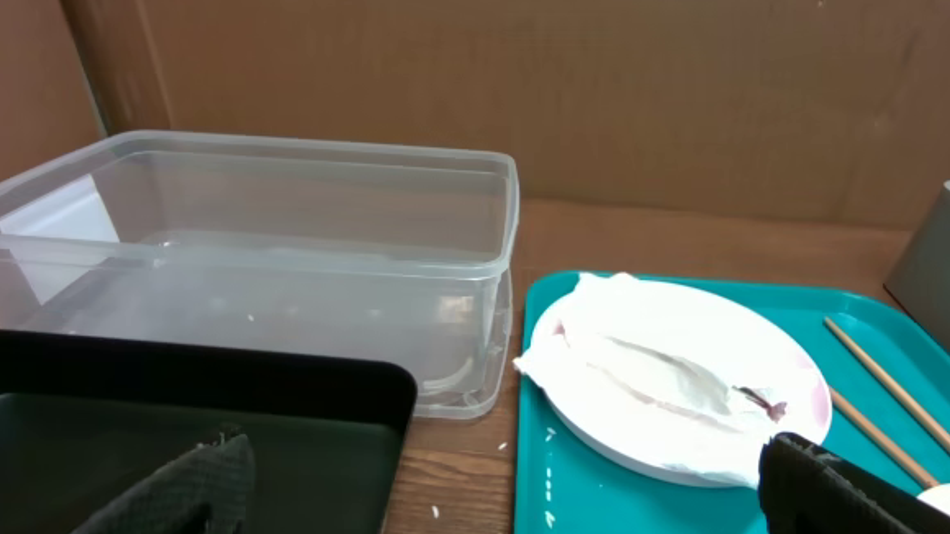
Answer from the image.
Input: Going 15 centimetres along the direction the fingers point: short of the white napkin at x=636, y=369 still?
Output: yep
Input: How far am I from the teal tray at x=623, y=511, measured at the fingertips?
Output: 20.8 centimetres
